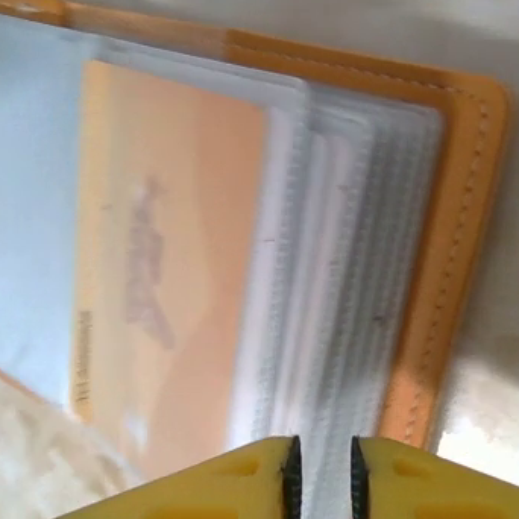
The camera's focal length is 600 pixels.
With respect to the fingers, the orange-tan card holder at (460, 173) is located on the right.
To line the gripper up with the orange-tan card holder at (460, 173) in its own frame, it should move 21 mm to the right and 40 mm up.
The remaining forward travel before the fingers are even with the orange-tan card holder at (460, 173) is 22 mm.
